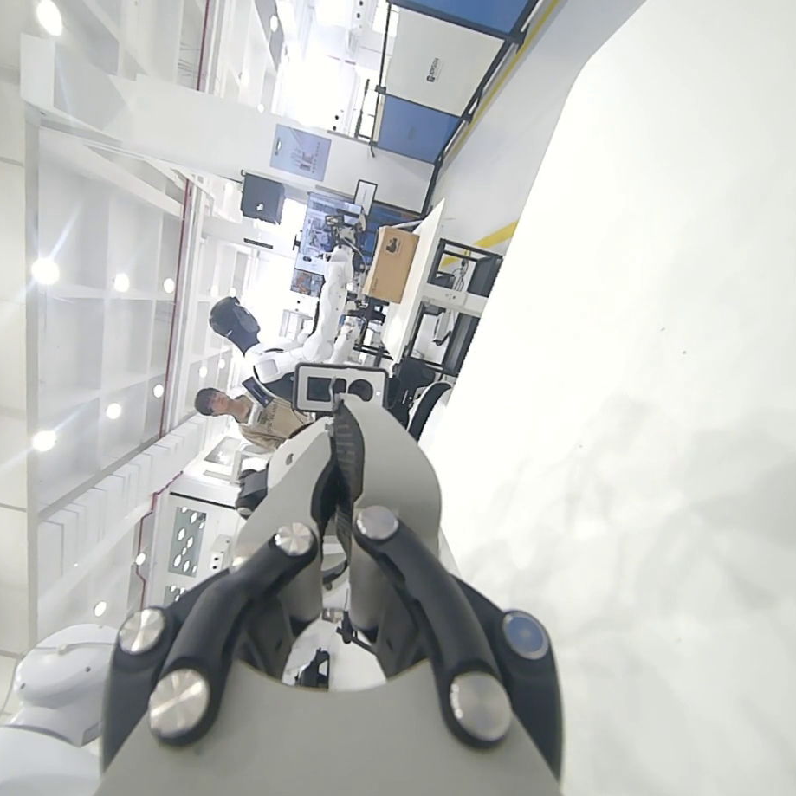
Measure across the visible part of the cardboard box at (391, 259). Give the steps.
Physical span ≈ 29.9 cm
Edge pixels: (380, 298), (400, 230)
Apparent span = √((400 - 380)² + (298 - 230)²) = 71 px
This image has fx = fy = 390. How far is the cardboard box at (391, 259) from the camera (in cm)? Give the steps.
Depth = focal length · physical span / apparent span = 390 · 29.9 / 71 = 164.2 cm
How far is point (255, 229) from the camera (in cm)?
495.3
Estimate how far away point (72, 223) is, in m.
3.63
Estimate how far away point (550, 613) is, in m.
0.30
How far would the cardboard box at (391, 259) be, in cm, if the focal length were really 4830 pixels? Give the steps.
Depth = focal length · physical span / apparent span = 4830 · 29.9 / 71 = 2034.0 cm
